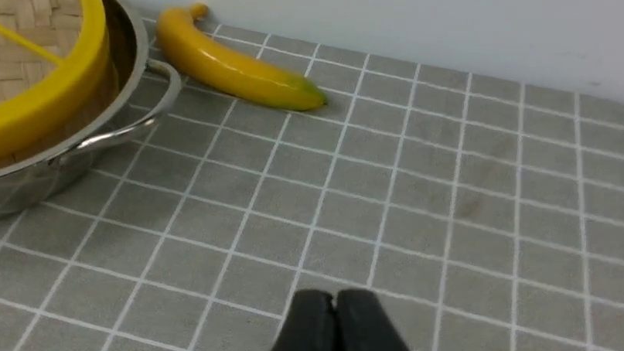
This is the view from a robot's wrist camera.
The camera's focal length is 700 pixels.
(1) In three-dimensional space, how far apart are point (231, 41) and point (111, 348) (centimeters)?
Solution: It's about 31.9 cm.
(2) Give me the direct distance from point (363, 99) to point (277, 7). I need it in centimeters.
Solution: Approximately 12.2 cm.
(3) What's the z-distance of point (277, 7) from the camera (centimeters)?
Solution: That's 63.0 cm.
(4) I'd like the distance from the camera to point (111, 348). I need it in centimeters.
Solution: It's 42.1 cm away.
